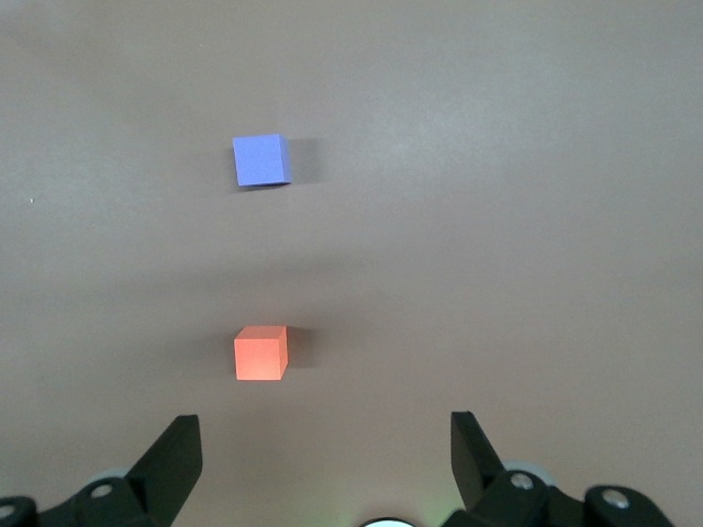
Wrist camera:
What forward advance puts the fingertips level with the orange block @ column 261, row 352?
41.0 cm
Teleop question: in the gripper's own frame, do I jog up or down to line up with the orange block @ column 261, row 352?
down
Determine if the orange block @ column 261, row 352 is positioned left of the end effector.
yep
